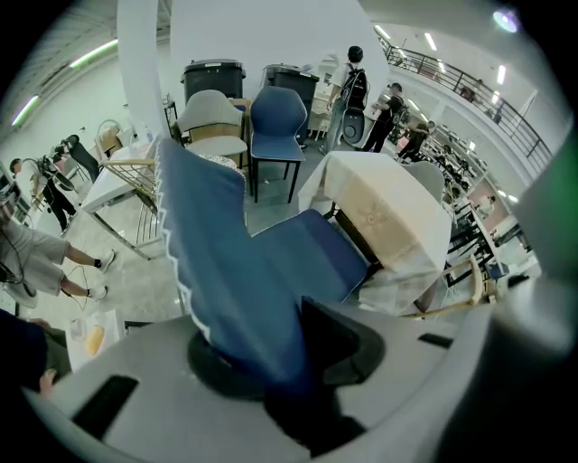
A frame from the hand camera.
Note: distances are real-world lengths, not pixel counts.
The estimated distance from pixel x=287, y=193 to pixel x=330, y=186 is 71.9 cm.
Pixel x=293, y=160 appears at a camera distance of 88.0 cm.
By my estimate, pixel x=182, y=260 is 6.0 cm from the camera.
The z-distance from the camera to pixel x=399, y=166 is 69.3 cm.
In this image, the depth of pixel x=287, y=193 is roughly 125.9 cm.
